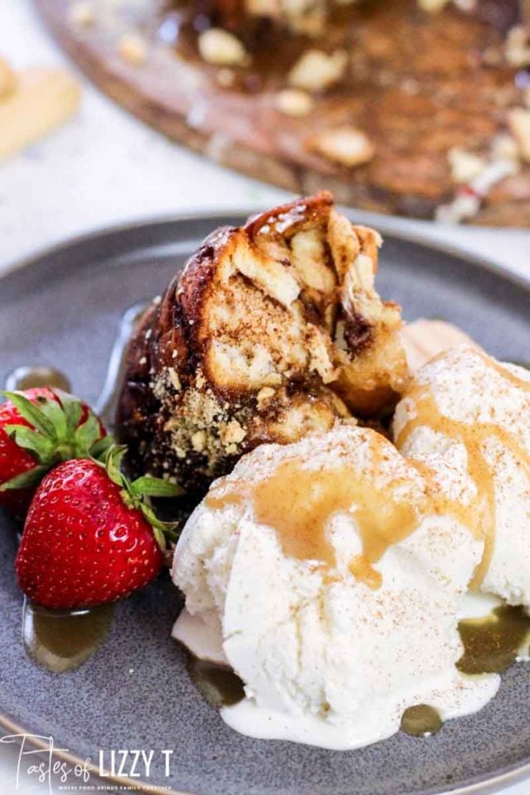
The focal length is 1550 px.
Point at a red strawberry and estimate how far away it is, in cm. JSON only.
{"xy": [90, 535], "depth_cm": 32.8}
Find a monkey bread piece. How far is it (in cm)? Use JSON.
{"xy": [262, 344], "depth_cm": 34.4}
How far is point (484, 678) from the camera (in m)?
0.331
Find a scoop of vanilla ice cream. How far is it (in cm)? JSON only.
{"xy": [331, 608], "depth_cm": 31.1}
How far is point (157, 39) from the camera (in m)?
0.554
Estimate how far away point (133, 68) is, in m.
0.536
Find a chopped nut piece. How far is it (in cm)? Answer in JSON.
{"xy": [344, 146], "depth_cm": 50.6}
